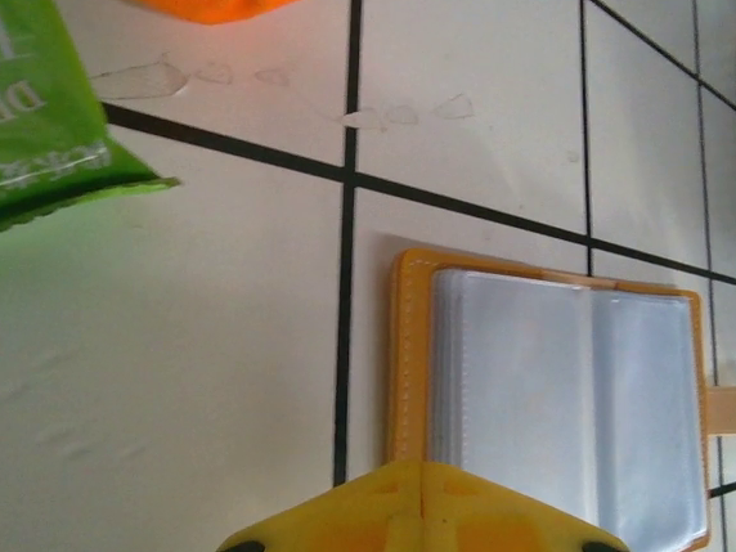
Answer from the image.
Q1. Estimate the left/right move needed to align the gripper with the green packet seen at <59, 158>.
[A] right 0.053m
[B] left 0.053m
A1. B

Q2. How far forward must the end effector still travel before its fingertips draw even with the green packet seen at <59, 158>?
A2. 0.008m

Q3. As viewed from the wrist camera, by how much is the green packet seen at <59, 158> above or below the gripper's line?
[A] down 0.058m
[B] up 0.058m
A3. B

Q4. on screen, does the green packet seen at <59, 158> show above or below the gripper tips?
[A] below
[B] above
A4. B

